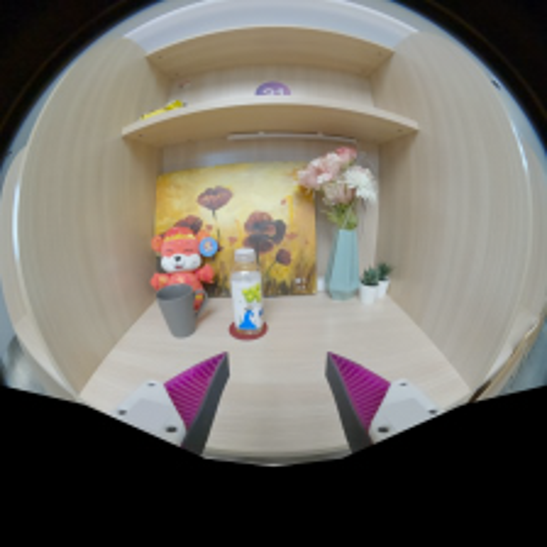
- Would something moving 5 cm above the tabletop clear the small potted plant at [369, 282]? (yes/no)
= no
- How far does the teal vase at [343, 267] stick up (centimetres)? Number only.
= 19.5
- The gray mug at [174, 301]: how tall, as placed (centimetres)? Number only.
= 10.5
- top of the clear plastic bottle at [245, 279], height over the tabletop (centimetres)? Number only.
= 17.9
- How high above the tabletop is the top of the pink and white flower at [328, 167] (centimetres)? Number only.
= 38.9
